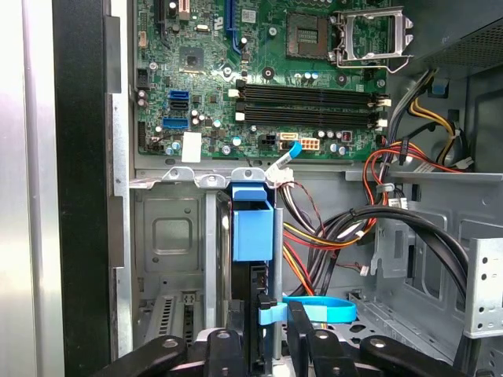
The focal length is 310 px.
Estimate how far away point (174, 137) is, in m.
0.282
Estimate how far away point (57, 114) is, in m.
0.123
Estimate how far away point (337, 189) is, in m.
0.329
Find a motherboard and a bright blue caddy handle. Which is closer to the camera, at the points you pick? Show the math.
Motherboard: pixel (234, 72), depth ≈ 28.9 cm
Bright blue caddy handle: pixel (322, 308), depth ≈ 15.7 cm
Comparison: 15.7 < 28.9
Closer to the camera: bright blue caddy handle
